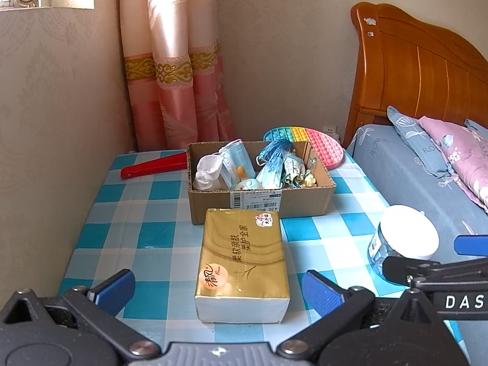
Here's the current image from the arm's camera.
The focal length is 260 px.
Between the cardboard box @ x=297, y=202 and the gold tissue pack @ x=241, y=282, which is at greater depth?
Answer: cardboard box
